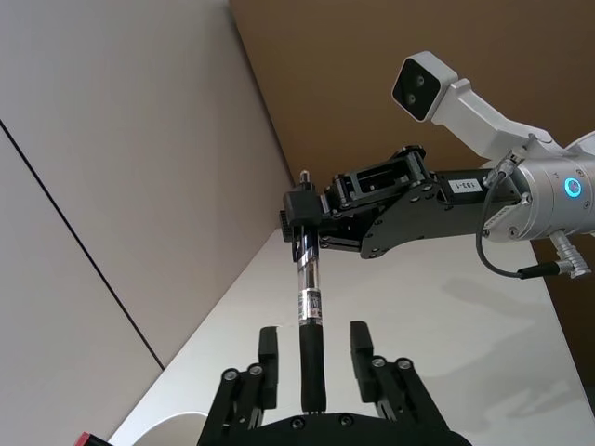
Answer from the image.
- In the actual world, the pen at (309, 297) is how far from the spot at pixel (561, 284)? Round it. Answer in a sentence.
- The pen at (309, 297) and the spot at pixel (561, 284) sit about 34 in from each other.
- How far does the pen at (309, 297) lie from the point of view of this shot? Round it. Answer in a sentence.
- The pen at (309, 297) appears at a camera distance of 7 in.
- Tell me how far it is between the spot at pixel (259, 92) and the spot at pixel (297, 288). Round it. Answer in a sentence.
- The 3D distance between the spot at pixel (259, 92) and the spot at pixel (297, 288) comes to 21 in.
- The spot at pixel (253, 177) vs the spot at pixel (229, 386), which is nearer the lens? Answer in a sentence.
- The spot at pixel (253, 177) and the spot at pixel (229, 386) differ in depth, and the closer of them is the spot at pixel (229, 386).
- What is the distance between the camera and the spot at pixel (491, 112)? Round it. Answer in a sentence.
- The spot at pixel (491, 112) has a depth from the camera of 11 in.
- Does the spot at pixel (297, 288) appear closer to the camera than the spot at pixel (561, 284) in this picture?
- Yes
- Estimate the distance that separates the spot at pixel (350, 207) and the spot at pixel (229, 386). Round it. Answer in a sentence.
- distance from the spot at pixel (350, 207) to the spot at pixel (229, 386) is roughly 4 in
